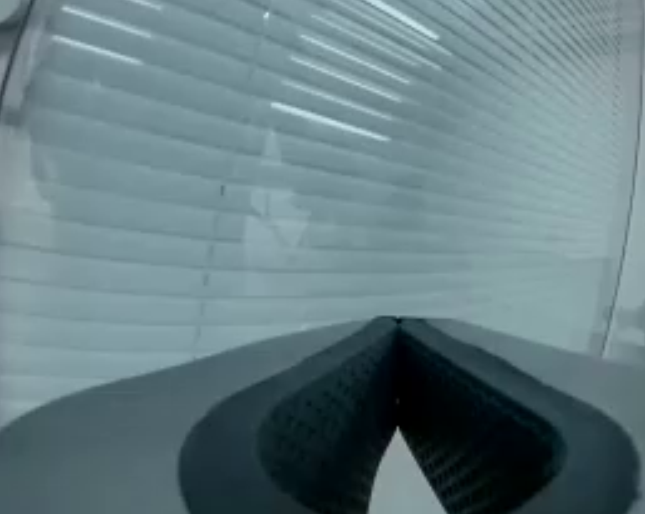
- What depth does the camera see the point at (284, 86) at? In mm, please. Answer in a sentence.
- I'd estimate 270 mm.
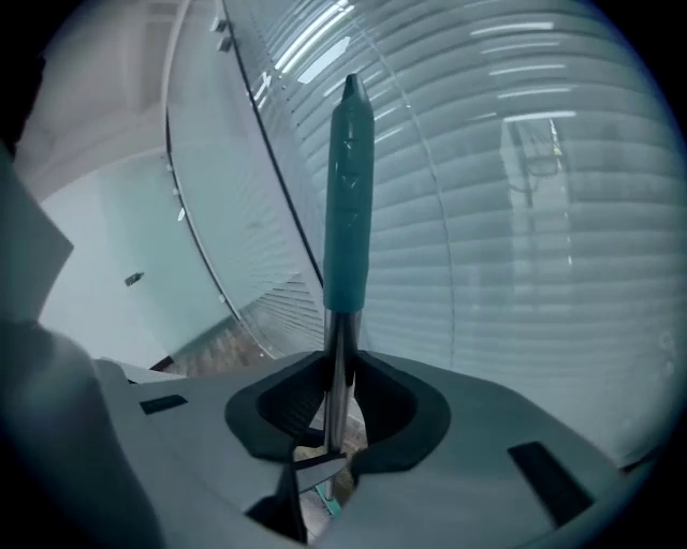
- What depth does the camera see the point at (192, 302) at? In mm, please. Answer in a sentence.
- I'd estimate 1409 mm.
